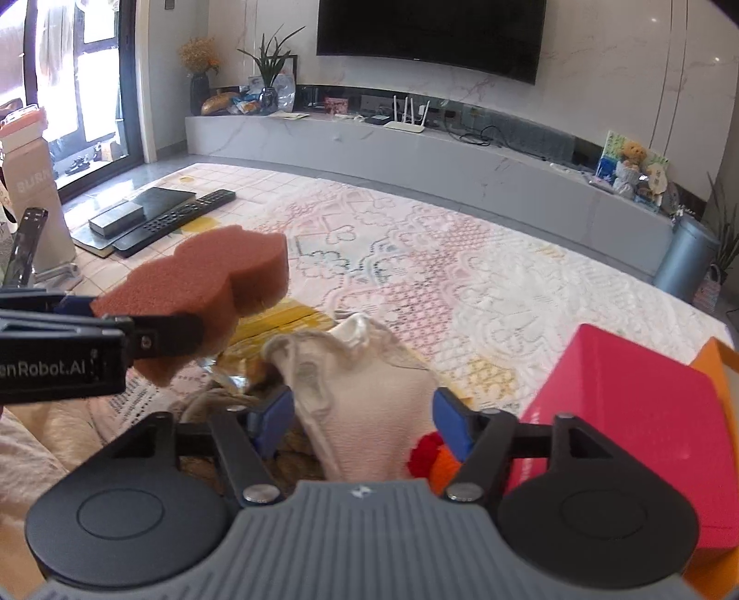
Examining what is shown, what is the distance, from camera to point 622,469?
0.053 m

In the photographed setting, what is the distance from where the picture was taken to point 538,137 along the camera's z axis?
1462 mm

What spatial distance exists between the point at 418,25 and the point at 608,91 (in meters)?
1.002

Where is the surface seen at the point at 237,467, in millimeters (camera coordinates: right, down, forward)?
(-27, 33, 64)

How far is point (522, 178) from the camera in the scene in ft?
4.624

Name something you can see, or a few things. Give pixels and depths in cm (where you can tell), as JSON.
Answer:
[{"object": "yellow packet", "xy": [277, 318], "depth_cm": 26.6}, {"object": "orange box", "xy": [716, 364]}, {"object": "crumpled beige cloth", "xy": [360, 387], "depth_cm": 20.9}, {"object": "pink box", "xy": [642, 429], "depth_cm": 10.8}]

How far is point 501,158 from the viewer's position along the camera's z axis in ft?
4.598

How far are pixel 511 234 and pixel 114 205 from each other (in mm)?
662

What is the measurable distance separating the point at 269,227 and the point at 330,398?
32.5 centimetres

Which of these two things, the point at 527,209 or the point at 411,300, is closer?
the point at 411,300

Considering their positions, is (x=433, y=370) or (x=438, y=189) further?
(x=438, y=189)

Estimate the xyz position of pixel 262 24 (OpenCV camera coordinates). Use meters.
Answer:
(-0.658, -1.850, 1.586)

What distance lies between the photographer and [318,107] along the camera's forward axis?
1877mm

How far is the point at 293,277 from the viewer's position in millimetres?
369

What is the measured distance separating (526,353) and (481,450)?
265 mm

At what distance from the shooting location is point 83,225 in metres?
0.437

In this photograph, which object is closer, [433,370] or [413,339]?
[433,370]

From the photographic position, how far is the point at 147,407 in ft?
0.743
